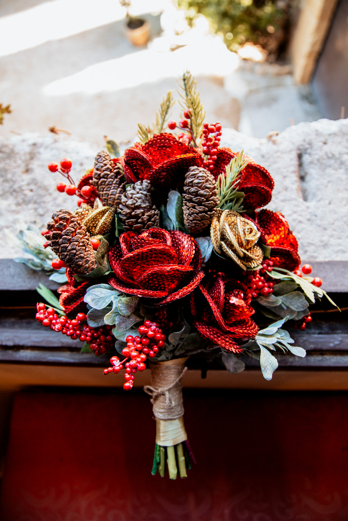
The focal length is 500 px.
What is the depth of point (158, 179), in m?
0.493
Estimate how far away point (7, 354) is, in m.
0.620
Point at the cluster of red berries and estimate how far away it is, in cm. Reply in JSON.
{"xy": [77, 329], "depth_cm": 50.3}
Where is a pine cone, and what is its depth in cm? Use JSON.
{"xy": [199, 199], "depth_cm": 46.5}
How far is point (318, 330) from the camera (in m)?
0.603
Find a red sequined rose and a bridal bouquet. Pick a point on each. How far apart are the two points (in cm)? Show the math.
Red sequined rose: pixel (156, 264), depth ≈ 46.9 cm
Bridal bouquet: pixel (175, 262), depth ≈ 46.7 cm
Offset across the image ≈ 1.8 cm
Depth offset = 46.9 - 46.7 = 0.2 cm
Distance = √(offset across the image² + depth offset²) = √(1.8² + 0.2²) = 1.8 cm
